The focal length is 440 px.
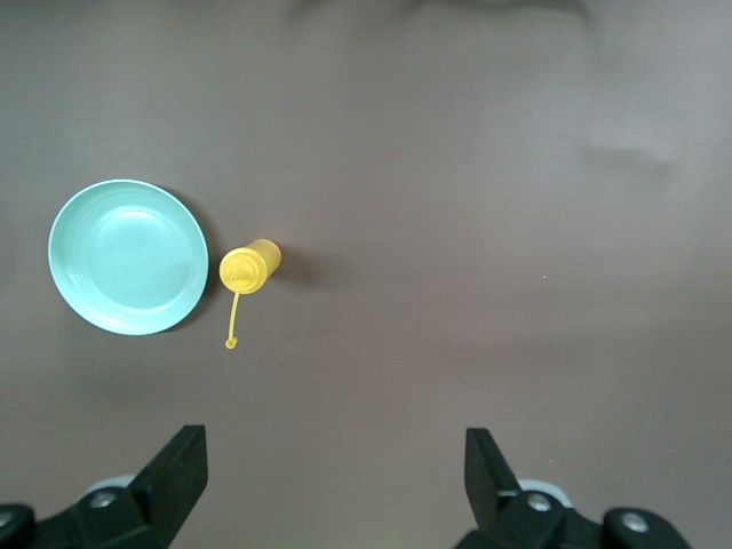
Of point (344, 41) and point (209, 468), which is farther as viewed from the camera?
point (209, 468)

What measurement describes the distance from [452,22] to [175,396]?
61.9 centimetres

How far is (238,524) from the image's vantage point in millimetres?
655

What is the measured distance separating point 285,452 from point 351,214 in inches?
13.95

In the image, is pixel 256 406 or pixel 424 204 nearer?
pixel 424 204

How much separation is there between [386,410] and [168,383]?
1.008 ft

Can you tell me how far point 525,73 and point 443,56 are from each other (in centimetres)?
10.9

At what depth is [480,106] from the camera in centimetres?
57.1

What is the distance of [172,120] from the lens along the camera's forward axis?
557 millimetres

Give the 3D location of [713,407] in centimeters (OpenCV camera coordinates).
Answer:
(51.6, 19.7, 65.8)

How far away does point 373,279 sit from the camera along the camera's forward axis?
60.1 centimetres

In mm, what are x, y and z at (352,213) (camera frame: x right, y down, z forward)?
(-21, -83, 585)

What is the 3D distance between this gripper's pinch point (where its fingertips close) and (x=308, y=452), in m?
0.52

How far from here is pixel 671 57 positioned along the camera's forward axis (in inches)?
22.51

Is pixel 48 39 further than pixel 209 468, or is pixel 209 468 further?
pixel 209 468

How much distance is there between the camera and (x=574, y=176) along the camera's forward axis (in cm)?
59.1

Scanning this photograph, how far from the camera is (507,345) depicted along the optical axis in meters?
0.63

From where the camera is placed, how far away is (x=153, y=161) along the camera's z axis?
22.22 inches

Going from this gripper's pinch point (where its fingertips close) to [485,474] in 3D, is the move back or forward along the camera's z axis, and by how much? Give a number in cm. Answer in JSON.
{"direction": "back", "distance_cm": 4.4}

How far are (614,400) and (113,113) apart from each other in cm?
79.3

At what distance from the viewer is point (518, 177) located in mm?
588

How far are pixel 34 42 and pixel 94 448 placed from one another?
21.20 inches

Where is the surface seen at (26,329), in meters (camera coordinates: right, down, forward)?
(-0.463, 0.072, 0.593)

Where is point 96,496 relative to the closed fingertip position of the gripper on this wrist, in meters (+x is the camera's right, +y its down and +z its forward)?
(-0.055, -0.006, -0.058)

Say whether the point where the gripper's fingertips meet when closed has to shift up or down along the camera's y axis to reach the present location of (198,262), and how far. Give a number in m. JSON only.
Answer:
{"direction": "up", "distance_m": 0.078}
